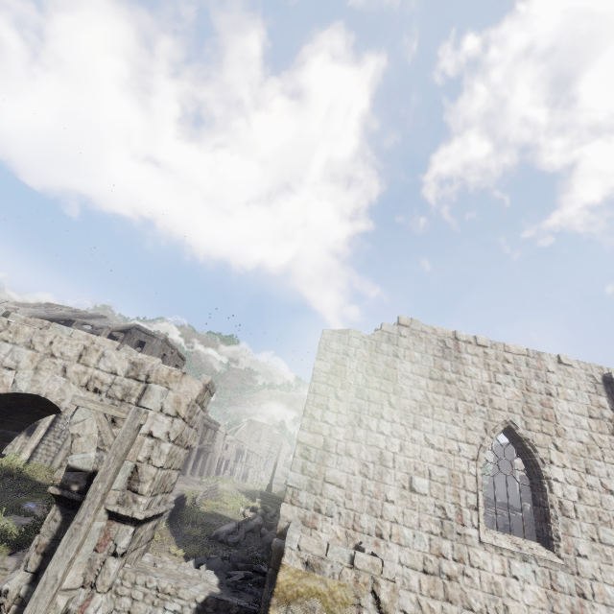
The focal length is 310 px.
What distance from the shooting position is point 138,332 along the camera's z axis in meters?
21.4

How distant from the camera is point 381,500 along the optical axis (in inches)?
326

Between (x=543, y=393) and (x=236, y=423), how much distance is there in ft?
245

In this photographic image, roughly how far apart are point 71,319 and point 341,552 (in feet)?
67.5

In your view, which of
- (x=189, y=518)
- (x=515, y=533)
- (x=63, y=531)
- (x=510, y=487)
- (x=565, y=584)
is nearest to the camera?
(x=63, y=531)

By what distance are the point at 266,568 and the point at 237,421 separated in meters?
70.8

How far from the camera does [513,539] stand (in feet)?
26.9

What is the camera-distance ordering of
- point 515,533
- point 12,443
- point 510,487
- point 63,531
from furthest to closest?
point 510,487 > point 515,533 > point 12,443 > point 63,531

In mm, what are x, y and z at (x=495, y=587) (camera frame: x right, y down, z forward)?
(4605, 6855, 7500)

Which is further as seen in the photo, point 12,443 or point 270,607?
point 12,443

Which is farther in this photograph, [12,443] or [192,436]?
[12,443]

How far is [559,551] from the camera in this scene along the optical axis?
7.93 m

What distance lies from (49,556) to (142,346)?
1807 cm

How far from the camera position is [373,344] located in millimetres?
10477

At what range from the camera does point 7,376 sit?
324 inches

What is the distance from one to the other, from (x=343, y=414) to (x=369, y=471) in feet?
5.39

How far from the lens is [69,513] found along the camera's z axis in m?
7.16

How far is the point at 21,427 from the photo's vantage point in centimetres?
994

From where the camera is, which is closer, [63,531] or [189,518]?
[63,531]

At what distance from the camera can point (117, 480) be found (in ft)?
24.3

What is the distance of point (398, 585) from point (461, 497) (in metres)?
3.64

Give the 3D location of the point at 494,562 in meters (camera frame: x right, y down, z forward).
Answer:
(4.74, 6.47, 7.77)

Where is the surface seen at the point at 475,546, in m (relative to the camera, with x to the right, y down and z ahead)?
(4.34, 6.18, 7.92)
